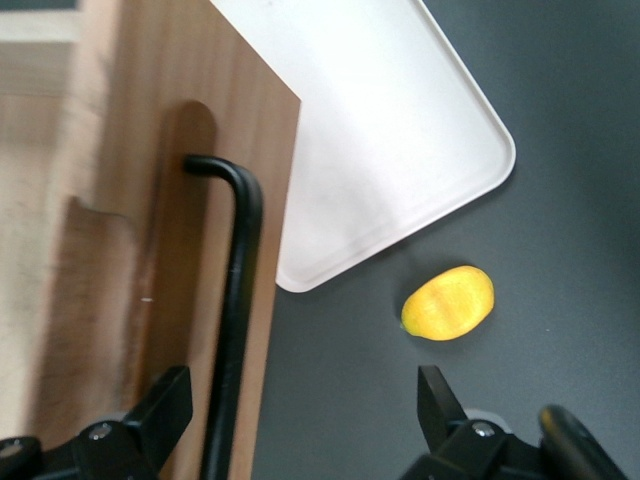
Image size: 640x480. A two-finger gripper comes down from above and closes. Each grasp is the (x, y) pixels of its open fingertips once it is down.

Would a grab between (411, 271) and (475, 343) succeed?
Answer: Yes

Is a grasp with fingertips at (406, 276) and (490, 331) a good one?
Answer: Yes

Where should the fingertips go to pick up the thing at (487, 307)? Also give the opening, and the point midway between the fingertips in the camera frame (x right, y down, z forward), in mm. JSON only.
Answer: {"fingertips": [[424, 269], [471, 338]], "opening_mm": 75, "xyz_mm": [114, 58, 356]}

